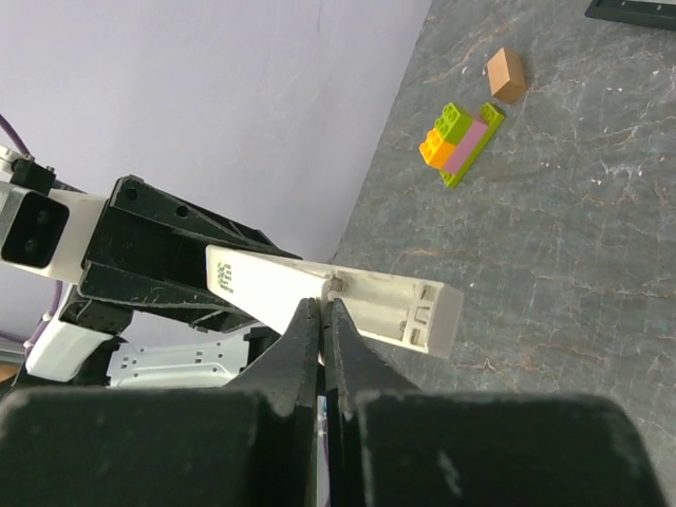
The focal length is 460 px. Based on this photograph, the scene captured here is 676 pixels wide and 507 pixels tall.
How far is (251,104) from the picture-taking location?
767mm

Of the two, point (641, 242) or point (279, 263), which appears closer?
point (279, 263)

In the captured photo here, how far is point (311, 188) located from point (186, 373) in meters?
0.42

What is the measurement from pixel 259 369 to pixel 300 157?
76.0 centimetres

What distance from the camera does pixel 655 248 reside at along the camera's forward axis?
30.0 centimetres

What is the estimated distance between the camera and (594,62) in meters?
0.39

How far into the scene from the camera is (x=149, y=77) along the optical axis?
2.334 feet

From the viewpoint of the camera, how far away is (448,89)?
0.60 metres

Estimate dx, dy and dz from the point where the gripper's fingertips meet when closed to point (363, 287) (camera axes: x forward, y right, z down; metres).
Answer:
(0.055, 0.016, -0.002)

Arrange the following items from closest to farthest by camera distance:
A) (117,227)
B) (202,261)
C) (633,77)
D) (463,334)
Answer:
(117,227)
(202,261)
(633,77)
(463,334)

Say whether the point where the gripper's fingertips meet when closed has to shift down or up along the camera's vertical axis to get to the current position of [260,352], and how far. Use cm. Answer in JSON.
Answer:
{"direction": "down", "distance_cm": 10.4}

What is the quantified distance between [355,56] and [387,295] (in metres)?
0.69

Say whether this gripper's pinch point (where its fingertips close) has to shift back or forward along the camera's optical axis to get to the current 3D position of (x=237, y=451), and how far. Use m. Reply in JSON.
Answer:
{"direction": "back", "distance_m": 0.117}

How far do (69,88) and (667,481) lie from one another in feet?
2.72

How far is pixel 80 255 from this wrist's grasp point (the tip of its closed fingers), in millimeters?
205

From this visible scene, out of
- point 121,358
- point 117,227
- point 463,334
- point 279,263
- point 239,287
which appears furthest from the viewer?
point 121,358

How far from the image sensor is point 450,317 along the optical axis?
190 millimetres

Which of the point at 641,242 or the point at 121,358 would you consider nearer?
the point at 641,242

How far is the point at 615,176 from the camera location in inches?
13.43

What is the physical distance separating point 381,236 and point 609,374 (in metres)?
0.39

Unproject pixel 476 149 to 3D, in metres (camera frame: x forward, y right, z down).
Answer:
(0.497, 0.150, -0.113)

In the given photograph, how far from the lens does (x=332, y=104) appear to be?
803 millimetres

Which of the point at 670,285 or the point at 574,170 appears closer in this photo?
the point at 670,285

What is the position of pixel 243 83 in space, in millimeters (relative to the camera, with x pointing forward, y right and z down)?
(752, -157, -281)

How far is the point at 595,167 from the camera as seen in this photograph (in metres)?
0.36

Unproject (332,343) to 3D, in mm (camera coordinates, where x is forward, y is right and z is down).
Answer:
(105, -1, 21)

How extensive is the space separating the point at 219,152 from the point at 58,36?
282mm
